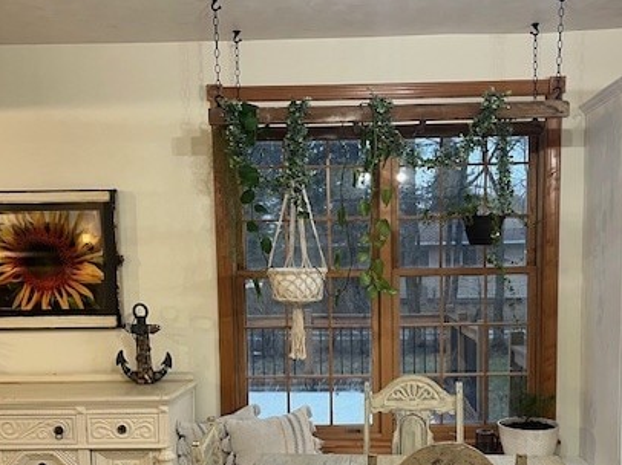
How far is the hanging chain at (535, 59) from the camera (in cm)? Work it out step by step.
Edges: (534, 21), (534, 97)
Physical span ≈ 38.7 cm
Span in pixels = 97 − 21 = 76 px
Focal length ≈ 740 px
Distance from the camera = focal length × physical span / span in pixels = 740 × 38.7 / 76 = 376.8 cm
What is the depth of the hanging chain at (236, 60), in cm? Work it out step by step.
Edges: (238, 29), (237, 98)
Physical span ≈ 36.1 cm
Span in pixels = √((238 − 237)² + (98 − 29)²) = 69 px
Distance from the camera = focal length × physical span / span in pixels = 740 × 36.1 / 69 = 387.2 cm
